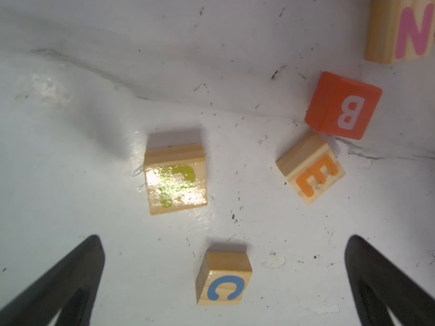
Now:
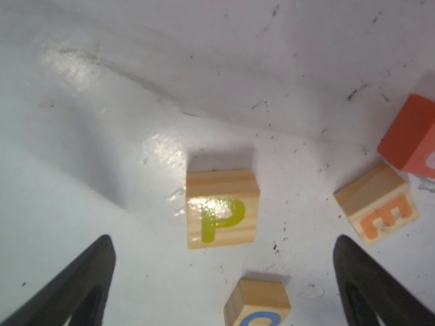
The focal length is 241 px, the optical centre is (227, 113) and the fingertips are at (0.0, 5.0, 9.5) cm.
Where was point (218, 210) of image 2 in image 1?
[173, 178]
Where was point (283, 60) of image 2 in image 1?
[214, 49]
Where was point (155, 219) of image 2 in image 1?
[122, 196]
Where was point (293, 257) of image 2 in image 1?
[252, 225]
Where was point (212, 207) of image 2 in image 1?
[167, 176]
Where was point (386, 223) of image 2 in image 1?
[319, 181]
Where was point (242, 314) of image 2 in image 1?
[208, 280]
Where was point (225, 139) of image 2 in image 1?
[176, 118]
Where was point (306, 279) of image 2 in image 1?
[267, 247]
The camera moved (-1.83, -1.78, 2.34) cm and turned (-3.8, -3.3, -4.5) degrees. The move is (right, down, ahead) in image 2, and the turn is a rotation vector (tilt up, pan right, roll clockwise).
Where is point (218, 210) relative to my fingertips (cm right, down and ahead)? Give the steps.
Same point in image 1: (173, 178)
Lens distortion: small
With the camera's turn undone = (173, 178) rotated by (3.8, 3.3, 4.5) degrees = (184, 157)
Parallax in y = 157 - 210 = -53 px
Pixels from centre = 157 - 113 = 44 px
Depth = (focal length * move down - pixels from centre * move ahead) / parallax = (241 * (-1.78) - 44 * 2.34) / (-53) = (-428.98 - 102.96) / (-53) = -531.94 / (-53) = 10.0 cm
Right of the camera ~ -0.4 cm
Down from the camera ~ 3.8 cm
From the fingertips = (right, down, depth) - fingertips = (-0.4, 3.8, 10.0) - (0.0, 5.0, 9.5) = (-0.4, -1.2, 0.5) cm
If I closed now, would that point be between the fingertips? maybe
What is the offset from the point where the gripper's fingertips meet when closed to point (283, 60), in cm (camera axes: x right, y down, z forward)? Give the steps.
Same point in image 1: (214, 49)
Lens distortion: small
With the camera's turn undone = (214, 49) rotated by (3.8, 3.3, 4.5) degrees = (234, 31)
Parallax in x = 234 - 283 = -49 px
Pixels from centre = 234 - 227 = 7 px
Depth = (focal length * move right - pixels from centre * move ahead) / parallax = (241 * (-1.83) - 7 * 2.34) / (-49) = (-441.03 - 16.38) / (-49) = -457.41 / (-49) = 9.3 cm
Right of the camera ~ 2.2 cm
Down from the camera ~ -1.9 cm
From the fingertips = (right, down, depth) - fingertips = (2.2, -1.9, 9.3) - (0.0, 5.0, 9.5) = (2.2, -6.9, -0.2) cm
If I closed now, would that point be between the fingertips? no
